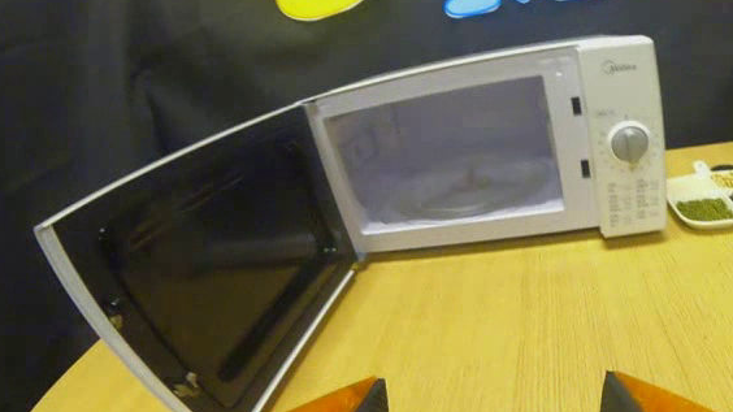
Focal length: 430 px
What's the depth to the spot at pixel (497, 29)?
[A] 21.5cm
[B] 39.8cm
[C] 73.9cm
[C]
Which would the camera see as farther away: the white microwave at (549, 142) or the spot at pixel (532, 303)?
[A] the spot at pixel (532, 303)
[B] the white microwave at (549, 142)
[B]
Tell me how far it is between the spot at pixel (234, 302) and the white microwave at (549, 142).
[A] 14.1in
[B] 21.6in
[A]
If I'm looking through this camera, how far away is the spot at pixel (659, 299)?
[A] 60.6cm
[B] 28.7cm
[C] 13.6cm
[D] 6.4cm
[B]
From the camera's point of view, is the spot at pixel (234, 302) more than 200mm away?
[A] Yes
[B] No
[A]
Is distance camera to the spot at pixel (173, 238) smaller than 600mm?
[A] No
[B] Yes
[B]
